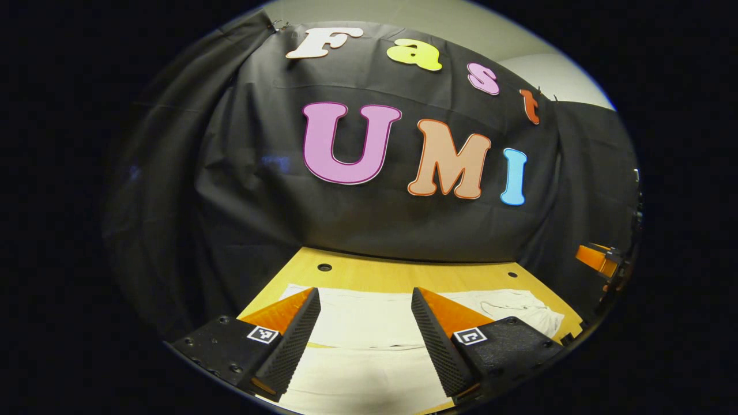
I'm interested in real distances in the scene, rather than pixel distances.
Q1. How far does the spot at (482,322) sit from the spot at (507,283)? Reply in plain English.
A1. The spot at (507,283) and the spot at (482,322) are 62.1 cm apart.

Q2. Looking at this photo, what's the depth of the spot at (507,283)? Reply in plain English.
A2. The distance from the camera to the spot at (507,283) is 47.2 cm.

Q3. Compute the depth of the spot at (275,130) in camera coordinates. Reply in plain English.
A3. The spot at (275,130) appears at a camera distance of 48.2 cm.

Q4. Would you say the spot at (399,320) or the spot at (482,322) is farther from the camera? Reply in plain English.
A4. Comparing the spot at (482,322) and the spot at (399,320), the more distant object is the spot at (399,320).

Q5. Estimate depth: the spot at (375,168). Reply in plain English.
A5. Along the camera's viewing axis, the spot at (375,168) is 53.5 cm out.

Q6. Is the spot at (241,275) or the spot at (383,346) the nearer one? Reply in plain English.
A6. Of the spot at (383,346) and the spot at (241,275), the one nearer the lens is the spot at (383,346).

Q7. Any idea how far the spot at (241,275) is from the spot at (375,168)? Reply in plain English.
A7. The distance of the spot at (241,275) from the spot at (375,168) is about 68.6 cm.

